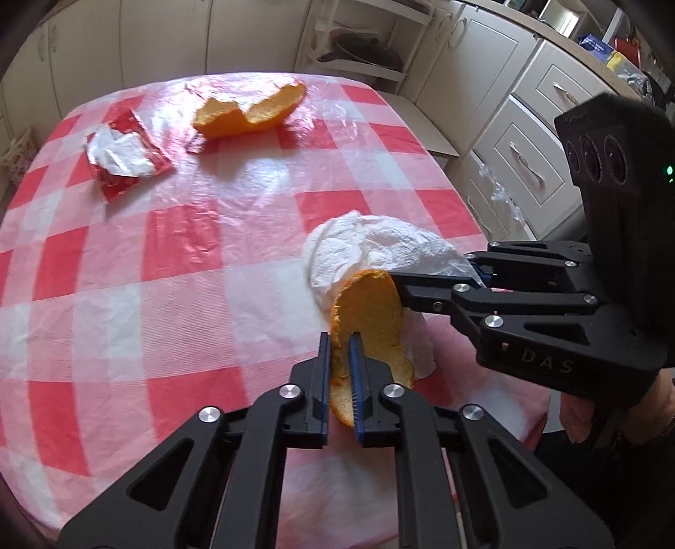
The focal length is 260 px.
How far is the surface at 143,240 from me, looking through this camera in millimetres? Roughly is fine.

134

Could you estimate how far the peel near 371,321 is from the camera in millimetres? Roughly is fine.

121

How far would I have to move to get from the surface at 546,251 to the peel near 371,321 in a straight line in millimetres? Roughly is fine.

117

